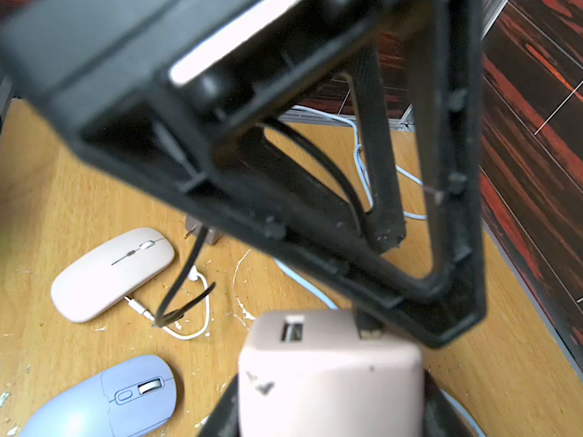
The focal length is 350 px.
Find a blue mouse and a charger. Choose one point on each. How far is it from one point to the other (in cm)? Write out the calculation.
Blue mouse: pixel (117, 405), depth ≈ 27.6 cm
Charger: pixel (330, 386), depth ≈ 7.2 cm
Difference across the image ≈ 20.2 cm
Depth difference = 27.6 - 7.2 = 20.4 cm
Total distance = sqrt(difference across the image^2 + depth difference^2) = sqrt(20.2^2 + 20.4^2) = 28.7 cm
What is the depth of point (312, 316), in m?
0.089
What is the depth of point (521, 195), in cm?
60.1
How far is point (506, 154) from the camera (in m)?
0.625
